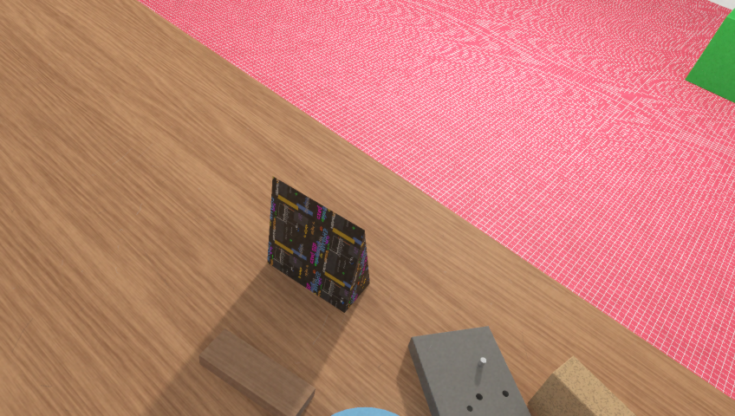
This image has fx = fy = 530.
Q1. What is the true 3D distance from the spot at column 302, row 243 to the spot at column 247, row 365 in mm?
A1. 108

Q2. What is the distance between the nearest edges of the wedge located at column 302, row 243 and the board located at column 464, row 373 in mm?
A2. 63

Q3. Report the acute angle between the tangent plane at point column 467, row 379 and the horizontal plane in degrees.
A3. 0

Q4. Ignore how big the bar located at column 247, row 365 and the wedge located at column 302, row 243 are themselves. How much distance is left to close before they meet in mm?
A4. 81

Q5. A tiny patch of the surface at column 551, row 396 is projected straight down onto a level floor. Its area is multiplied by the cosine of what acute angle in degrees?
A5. 90

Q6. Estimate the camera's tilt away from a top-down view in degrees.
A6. 47

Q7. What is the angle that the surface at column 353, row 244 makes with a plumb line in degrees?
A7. 0

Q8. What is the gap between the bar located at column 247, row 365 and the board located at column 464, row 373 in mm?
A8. 89

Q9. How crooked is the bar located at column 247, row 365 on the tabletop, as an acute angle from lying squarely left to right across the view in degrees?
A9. 30

